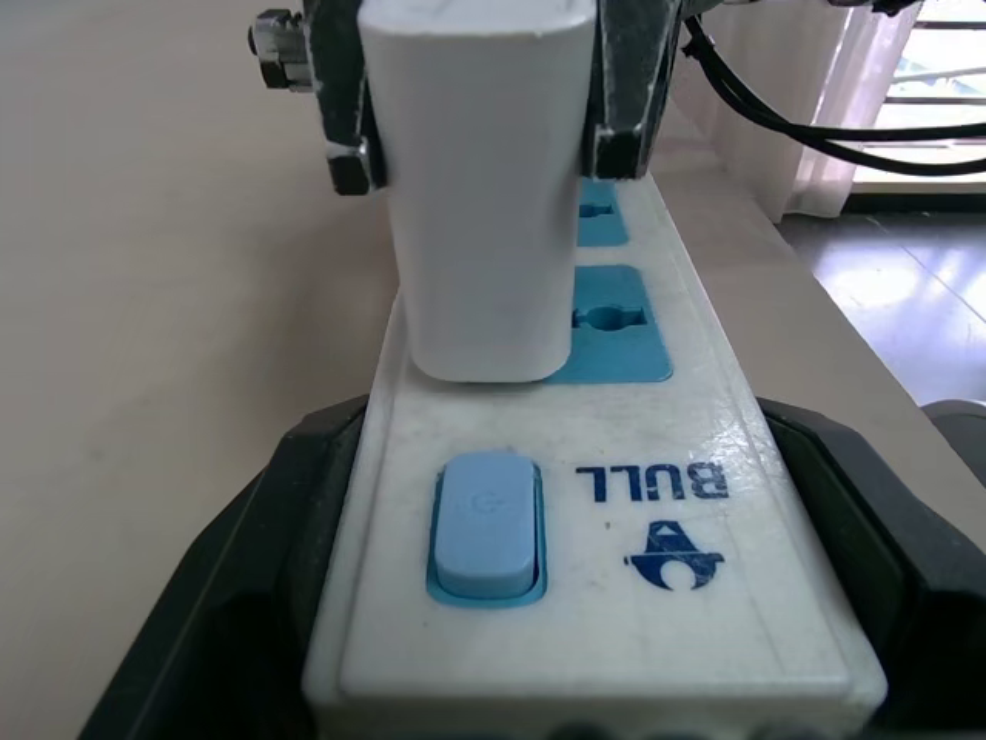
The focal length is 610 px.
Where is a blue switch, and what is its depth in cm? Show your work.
Location: (486, 524)
Edge pixels: (486, 450), (486, 606)
Size in pixels = 606 - 450 = 156 px
Real size ≈ 1.9 cm
Depth = focal length · real size / size in pixels = 610 · 1.9 / 156 = 7.4 cm
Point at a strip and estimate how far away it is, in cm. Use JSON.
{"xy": [649, 509], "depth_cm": 7.3}
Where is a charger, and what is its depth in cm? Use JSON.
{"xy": [476, 201], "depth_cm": 7.0}
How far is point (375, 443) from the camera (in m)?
0.083
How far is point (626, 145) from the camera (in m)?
0.067
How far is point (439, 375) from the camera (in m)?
0.089
